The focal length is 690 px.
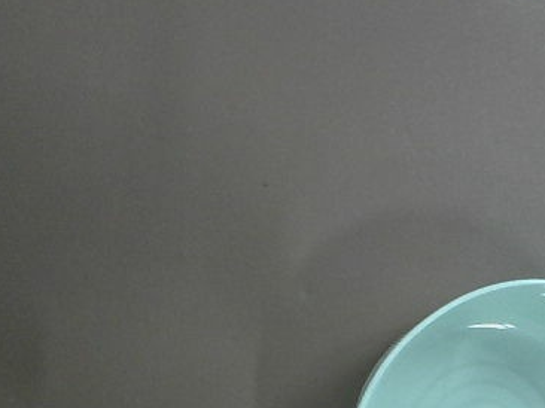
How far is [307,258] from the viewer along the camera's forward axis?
242 millimetres

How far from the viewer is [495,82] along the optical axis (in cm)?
25.4

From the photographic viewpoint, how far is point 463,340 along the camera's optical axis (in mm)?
238

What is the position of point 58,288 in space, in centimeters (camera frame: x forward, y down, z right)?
(23.4, 2.8, -7.0)

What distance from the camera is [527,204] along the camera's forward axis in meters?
0.25

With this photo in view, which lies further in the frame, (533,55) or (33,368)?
(533,55)

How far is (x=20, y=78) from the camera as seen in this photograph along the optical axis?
9.39 inches

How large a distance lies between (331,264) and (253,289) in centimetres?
2.8

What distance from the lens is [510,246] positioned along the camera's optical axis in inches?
9.81

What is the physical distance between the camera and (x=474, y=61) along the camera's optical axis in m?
0.25

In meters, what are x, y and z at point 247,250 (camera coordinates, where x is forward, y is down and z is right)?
(0.240, 0.016, -0.008)

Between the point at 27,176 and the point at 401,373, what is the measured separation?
0.14 metres

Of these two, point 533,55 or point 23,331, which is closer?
point 23,331

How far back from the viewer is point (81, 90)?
240 mm

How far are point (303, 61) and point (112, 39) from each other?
0.06 m

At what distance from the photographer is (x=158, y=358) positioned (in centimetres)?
23.4

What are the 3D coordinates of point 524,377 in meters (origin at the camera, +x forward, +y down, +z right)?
(0.239, 0.062, 0.091)

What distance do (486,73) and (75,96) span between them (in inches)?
5.71

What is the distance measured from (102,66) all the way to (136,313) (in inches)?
3.28

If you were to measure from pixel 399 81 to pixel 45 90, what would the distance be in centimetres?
12.1
